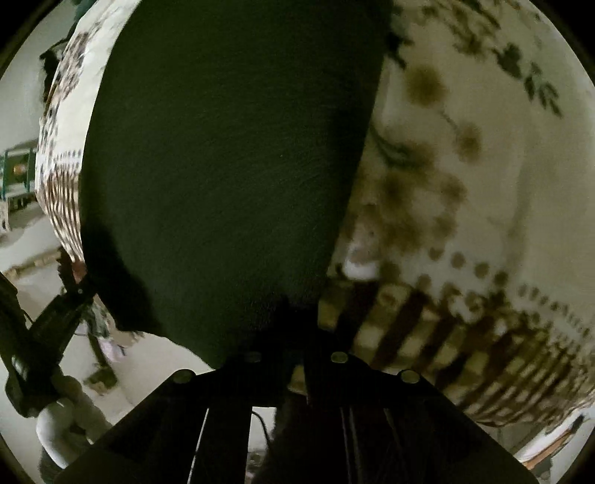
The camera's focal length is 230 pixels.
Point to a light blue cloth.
I can't spot any light blue cloth.
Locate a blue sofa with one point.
There isn't a blue sofa in this view.
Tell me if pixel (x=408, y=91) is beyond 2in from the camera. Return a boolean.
true
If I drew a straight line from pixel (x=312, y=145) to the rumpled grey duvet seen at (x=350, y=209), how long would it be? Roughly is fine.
I can't tell, because I don't see any rumpled grey duvet.
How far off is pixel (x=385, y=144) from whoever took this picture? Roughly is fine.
About 3in from the camera.
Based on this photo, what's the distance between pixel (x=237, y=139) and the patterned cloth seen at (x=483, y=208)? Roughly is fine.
It comes to 4in.
